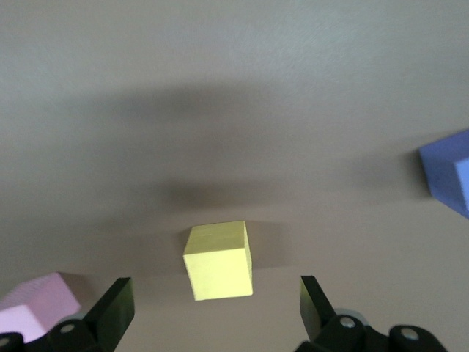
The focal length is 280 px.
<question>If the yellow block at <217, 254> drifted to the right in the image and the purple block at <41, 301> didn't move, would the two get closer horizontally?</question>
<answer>no</answer>
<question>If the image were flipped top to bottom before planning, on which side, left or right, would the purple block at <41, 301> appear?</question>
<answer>left</answer>
